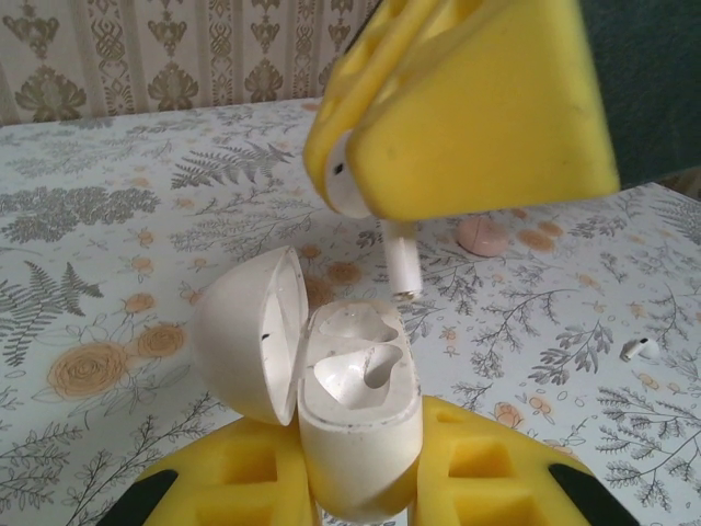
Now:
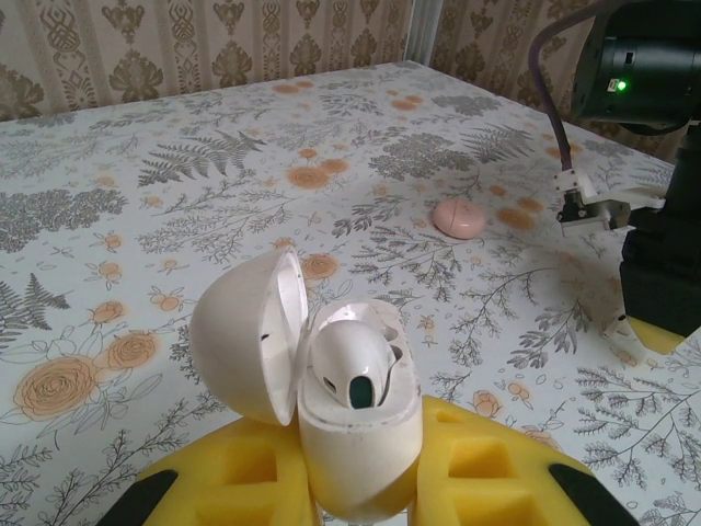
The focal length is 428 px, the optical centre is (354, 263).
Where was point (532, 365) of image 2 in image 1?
[553, 381]
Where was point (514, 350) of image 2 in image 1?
[535, 365]
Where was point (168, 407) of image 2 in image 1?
[194, 396]
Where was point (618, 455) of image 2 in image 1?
[641, 475]
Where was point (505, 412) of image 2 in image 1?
[526, 425]
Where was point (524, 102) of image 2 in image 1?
hidden
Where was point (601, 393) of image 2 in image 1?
[623, 414]
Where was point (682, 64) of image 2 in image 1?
out of view
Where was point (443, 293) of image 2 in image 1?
[464, 306]
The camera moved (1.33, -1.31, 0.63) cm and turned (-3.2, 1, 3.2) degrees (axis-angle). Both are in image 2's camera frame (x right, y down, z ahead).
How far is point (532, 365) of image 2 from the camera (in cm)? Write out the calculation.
In image 1: (553, 381)
Lens distortion: small
Without the rotation = (553, 381) rotated by (3.2, -1, -3.2) degrees = (547, 344)
Disparity in y = 344 - 365 = -21 px
Pixels from centre = 344 - 263 = 81 px
Depth = (focal length * move down - pixels from centre * move ahead) / disparity = (428 * (-1.31) - 81 * 0.63) / (-21) = (-560.68 - 51.03) / (-21) = -611.71 / (-21) = 29.1 cm
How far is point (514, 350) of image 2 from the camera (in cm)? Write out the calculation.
In image 1: (535, 365)
Lens distortion: small
Without the rotation = (535, 365) rotated by (3.2, -1, -3.2) degrees = (529, 330)
Disparity in y = 330 - 350 = -20 px
Pixels from centre = 330 - 263 = 67 px
Depth = (focal length * move down - pixels from centre * move ahead) / disparity = (428 * (-1.31) - 67 * 0.63) / (-20) = (-560.68 - 42.21) / (-20) = -602.89 / (-20) = 30.1 cm
